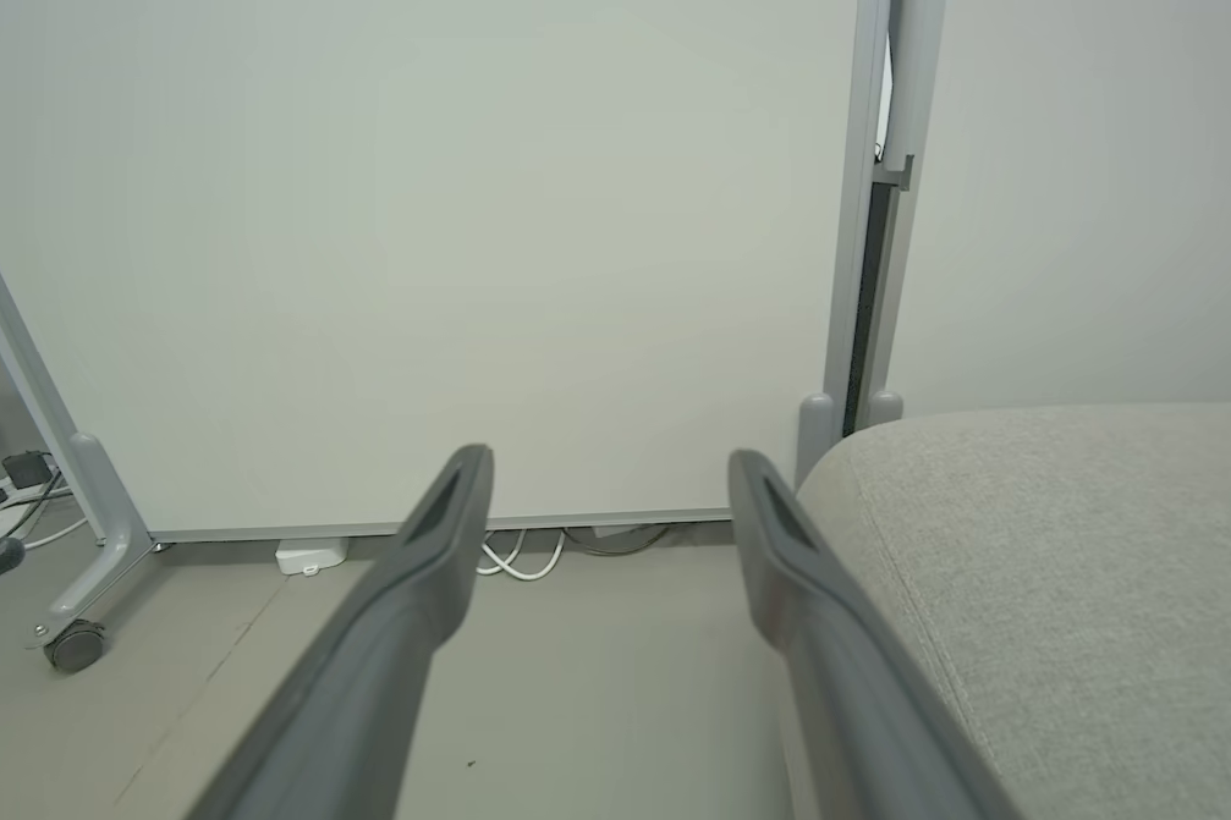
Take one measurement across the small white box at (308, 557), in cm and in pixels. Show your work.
Actual size: about 9.6 cm
Endpoints: (276, 558), (346, 556)
Apparent size = sqrt((346 - 276)^2 + (558 - 556)^2) = 70 px
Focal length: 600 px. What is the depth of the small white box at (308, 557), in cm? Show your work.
Distance = focal length * actual size / apparent size = 600 * 9.6 / 70 = 82.3 cm
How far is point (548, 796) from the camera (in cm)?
55.8
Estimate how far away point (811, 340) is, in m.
0.676
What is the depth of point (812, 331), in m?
0.672
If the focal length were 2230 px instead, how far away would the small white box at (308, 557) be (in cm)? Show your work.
Distance = focal length * actual size / apparent size = 2230 * 9.6 / 70 = 305.8 cm
